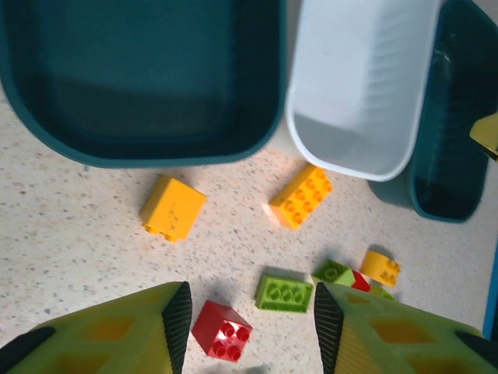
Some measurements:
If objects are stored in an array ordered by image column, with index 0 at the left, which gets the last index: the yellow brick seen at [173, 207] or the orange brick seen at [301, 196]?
the orange brick
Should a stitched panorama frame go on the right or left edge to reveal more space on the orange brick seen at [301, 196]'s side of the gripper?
right
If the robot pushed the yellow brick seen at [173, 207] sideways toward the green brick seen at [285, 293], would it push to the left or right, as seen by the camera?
right
